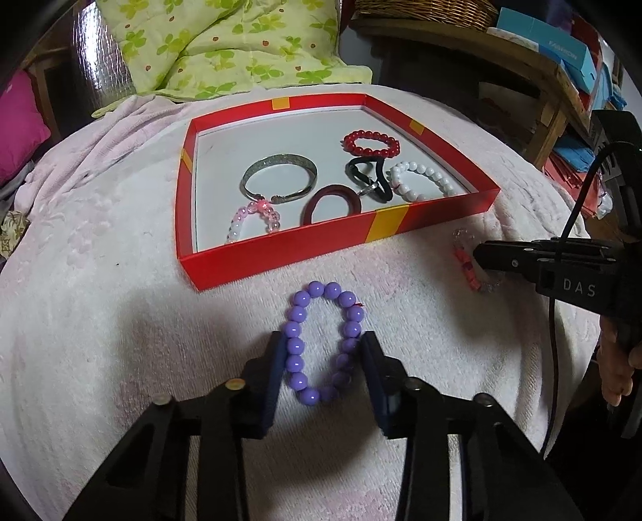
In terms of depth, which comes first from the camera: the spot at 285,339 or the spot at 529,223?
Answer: The spot at 285,339, it seems.
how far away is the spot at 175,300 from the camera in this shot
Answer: 138 mm or so.
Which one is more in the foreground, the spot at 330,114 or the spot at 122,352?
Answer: Closer: the spot at 122,352
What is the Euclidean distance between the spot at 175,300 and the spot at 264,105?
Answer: Close to 288 mm.
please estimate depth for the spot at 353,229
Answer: 144 mm, roughly.
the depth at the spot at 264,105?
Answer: About 276 mm from the camera.
